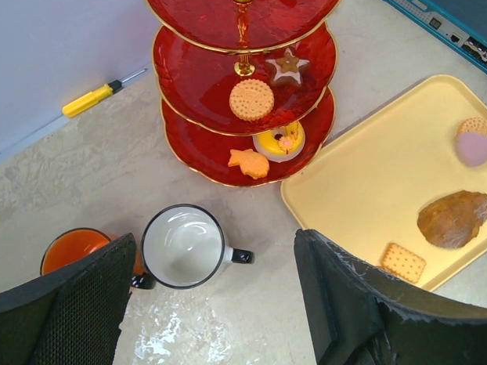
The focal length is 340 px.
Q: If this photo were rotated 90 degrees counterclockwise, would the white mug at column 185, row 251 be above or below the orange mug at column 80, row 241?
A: Above.
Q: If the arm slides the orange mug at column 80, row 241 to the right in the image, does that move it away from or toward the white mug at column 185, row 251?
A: Toward.
